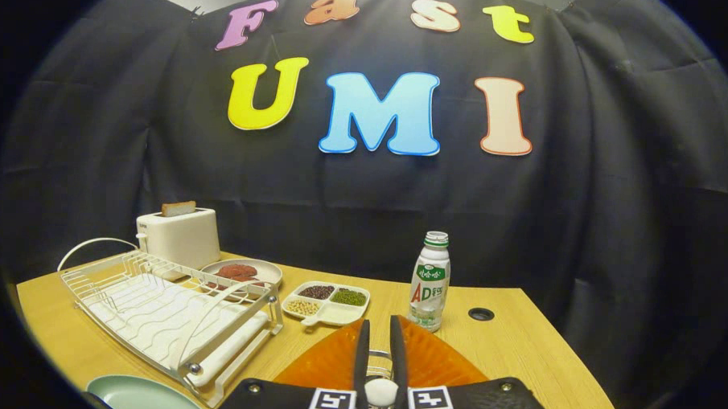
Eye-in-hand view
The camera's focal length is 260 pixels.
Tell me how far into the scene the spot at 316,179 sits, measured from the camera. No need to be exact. That's 77 cm.
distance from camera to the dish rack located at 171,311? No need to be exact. That's 33 cm.
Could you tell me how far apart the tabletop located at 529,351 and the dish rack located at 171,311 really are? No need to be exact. Roughly 61 cm in a straight line.
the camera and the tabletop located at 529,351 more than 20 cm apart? Yes
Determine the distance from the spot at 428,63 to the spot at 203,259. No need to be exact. My estimate is 91 cm.
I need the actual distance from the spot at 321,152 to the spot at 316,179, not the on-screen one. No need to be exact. About 9 cm, straight-line.
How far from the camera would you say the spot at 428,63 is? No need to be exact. It's 70 cm away.
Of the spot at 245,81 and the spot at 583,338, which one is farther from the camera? The spot at 245,81, by depth.
